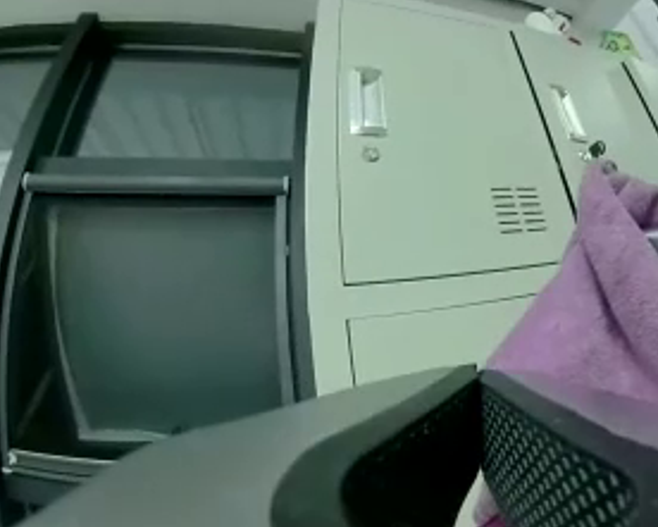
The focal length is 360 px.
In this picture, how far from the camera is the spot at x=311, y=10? 125.6cm
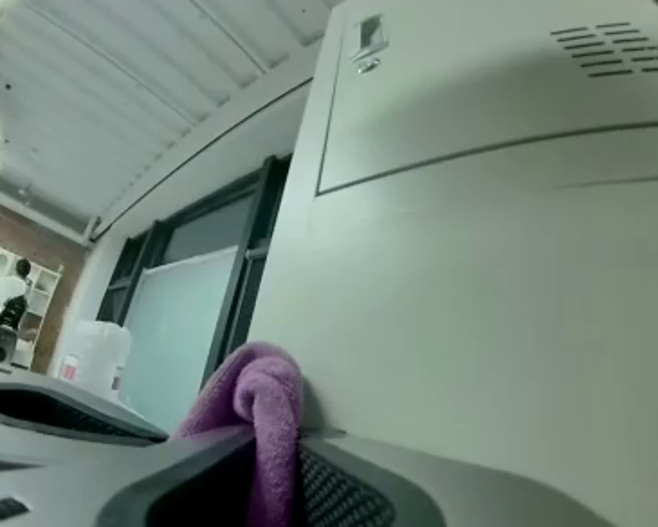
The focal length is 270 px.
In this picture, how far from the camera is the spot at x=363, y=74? 21.7cm
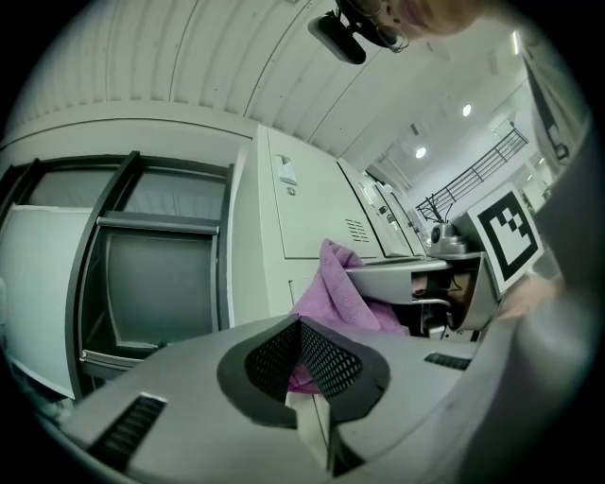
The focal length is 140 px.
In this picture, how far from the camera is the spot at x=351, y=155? 150.1cm
